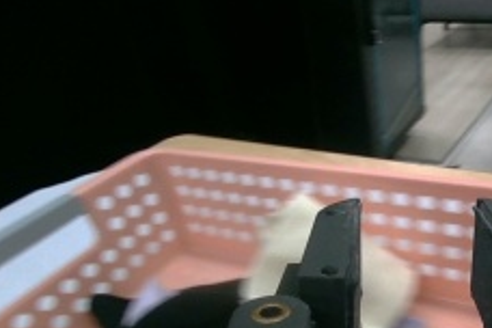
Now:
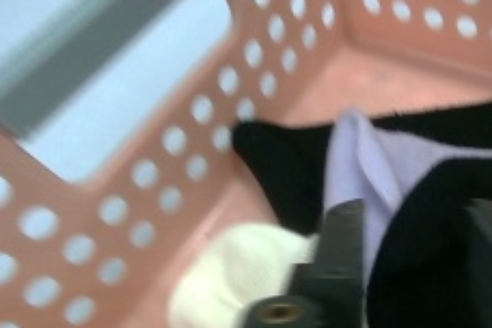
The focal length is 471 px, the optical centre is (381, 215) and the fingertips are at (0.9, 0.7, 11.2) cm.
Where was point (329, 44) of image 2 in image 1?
[168, 252]
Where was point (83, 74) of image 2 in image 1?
out of view
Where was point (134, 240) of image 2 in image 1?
out of view
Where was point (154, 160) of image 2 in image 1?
[30, 313]
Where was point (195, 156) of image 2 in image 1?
[59, 314]
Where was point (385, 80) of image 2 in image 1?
[202, 271]
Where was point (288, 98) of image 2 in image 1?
[135, 282]
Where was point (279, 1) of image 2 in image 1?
[130, 228]
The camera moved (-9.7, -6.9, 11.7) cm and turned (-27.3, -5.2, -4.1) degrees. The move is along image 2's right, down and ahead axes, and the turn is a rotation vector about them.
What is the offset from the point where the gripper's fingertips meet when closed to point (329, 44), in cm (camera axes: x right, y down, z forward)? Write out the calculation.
Same point in image 1: (168, 252)
Lens distortion: small
Corrected for the turn = (168, 252) rotated by (27.3, 5.2, 4.1) degrees = (208, 5)
Parallax in x = 208 - 329 = -121 px
Pixels from centre = 208 - 381 = -173 px
Depth = (focal length * move right - pixels from centre * move ahead) / parallax = (471 * (-9.7) - (-173) * 11.7) / (-121) = (-4568.7 - (-2024.1)) / (-121) = -2544.6 / (-121) = 21.0 cm
Right of the camera = (x - centre x) * depth / focal length = (329 - 381) * 21.0 / 471 = -2.3 cm
Down from the camera = (y - centre y) * depth / focal length = (44 - 215) * 21.0 / 471 = -7.6 cm
Offset = (right, down, depth) - fingertips = (-2.3, -7.6, 21.0) - (0.9, 0.7, 11.2) = (-3.2, -8.3, 9.8) cm
Would the fingertips close on that exact spot? no
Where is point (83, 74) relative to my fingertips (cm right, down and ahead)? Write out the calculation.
Same point in image 1: out of view, so can't triangulate
Estimated depth ~ 12.7 cm
Right of the camera = (x - centre x) * depth / focal length = (83 - 381) * 12.7 / 471 = -8.0 cm
Down from the camera = (y - centre y) * depth / focal length = (74 - 215) * 12.7 / 471 = -3.8 cm
Offset = (right, down, depth) - fingertips = (-8.0, -3.8, 12.7) - (0.9, 0.7, 11.2) = (-8.9, -4.5, 1.5) cm
Would the fingertips close on that exact spot? no
